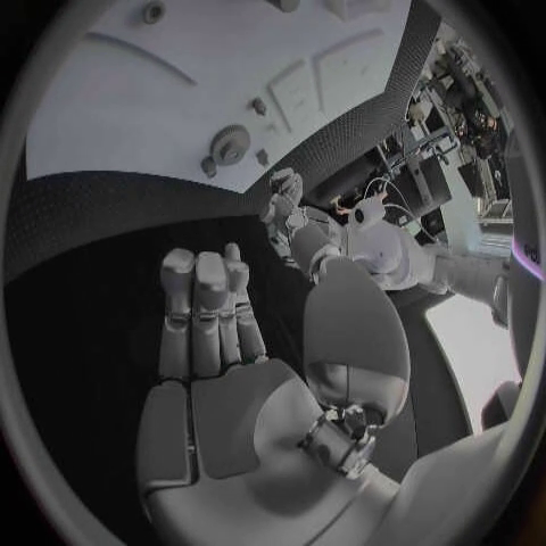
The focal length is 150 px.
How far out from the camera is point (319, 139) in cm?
29.8

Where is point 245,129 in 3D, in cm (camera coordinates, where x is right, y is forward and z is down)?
(-3.3, 17.6, -16.0)

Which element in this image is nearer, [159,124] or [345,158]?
[159,124]

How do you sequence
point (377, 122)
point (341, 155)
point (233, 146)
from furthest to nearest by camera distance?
point (341, 155) → point (377, 122) → point (233, 146)

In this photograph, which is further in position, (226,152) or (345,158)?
(345,158)

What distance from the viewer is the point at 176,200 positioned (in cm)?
24.0

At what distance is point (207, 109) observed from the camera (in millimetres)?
125

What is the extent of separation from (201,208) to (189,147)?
0.571ft

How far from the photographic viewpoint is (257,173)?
1.043 feet

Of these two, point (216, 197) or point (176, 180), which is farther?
point (216, 197)

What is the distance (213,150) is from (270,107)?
0.092 m

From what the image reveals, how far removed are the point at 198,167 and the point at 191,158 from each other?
2.4 cm

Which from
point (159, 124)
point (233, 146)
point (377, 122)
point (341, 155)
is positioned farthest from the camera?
point (341, 155)

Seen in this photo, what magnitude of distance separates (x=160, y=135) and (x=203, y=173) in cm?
10.3

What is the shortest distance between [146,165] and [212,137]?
3.52 inches

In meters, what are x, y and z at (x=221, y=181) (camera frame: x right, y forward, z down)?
(-0.092, 0.268, -0.142)

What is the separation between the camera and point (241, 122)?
0.548ft

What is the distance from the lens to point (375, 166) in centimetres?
100.1

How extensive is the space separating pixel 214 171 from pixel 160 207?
0.118 metres

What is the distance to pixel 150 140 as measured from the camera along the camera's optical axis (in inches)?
4.41

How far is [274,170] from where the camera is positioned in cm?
34.1

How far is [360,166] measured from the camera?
41.34 inches

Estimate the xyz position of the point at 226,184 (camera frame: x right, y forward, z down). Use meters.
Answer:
(-0.086, 0.291, -0.146)
